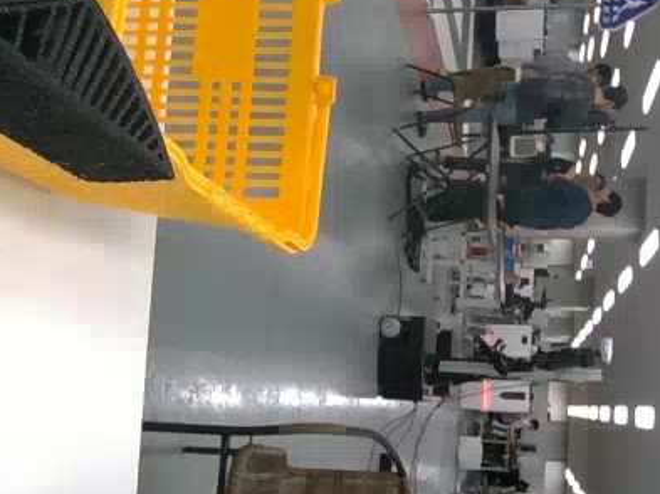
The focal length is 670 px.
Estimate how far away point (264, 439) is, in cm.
268.8
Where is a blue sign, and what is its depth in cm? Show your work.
Position in the image: (625, 2)
Opposite edges: (600, 4), (657, 4)
Apparent span = 657 − 600 = 57 px
True span ≈ 47.4 cm
Distance = focal length × true span ÷ apparent span = 670 × 47.4 ÷ 57 = 557.2 cm
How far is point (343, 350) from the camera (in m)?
3.790
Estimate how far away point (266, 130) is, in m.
0.509
